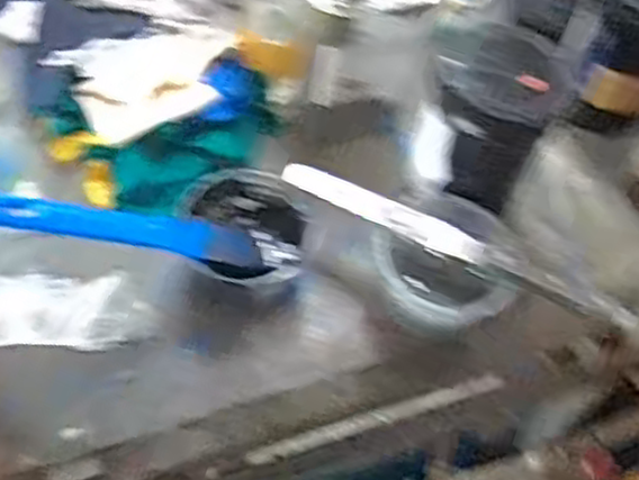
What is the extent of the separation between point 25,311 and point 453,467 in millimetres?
594

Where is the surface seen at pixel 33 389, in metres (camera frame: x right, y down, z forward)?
(-0.242, 0.126, 0.678)

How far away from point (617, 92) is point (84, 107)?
0.498 metres

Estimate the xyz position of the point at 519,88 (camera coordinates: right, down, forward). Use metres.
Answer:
(0.156, -0.120, 0.673)

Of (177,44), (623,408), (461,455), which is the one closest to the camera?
(177,44)

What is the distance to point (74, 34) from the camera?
0.838 meters

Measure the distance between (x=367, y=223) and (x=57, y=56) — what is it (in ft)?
1.139

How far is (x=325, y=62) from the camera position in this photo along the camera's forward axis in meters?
0.731

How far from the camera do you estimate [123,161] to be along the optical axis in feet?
2.486

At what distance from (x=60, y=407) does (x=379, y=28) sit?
1.786 ft

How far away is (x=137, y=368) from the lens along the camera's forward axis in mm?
679

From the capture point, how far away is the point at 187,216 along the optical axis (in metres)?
0.689

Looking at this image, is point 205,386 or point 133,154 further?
point 133,154

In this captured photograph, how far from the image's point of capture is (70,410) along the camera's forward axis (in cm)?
65.9

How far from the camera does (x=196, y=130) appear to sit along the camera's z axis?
0.779m

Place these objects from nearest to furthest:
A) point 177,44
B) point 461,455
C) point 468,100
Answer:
1. point 468,100
2. point 177,44
3. point 461,455

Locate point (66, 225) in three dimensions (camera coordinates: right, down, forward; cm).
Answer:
(-18.3, -1.1, 58.5)

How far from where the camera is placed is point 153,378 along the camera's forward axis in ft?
2.217

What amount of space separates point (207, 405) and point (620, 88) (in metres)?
0.478

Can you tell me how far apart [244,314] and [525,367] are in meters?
0.334

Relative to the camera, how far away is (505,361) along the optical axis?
0.846 m

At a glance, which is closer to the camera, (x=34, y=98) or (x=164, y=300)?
(x=164, y=300)

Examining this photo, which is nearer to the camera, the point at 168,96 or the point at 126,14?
the point at 168,96
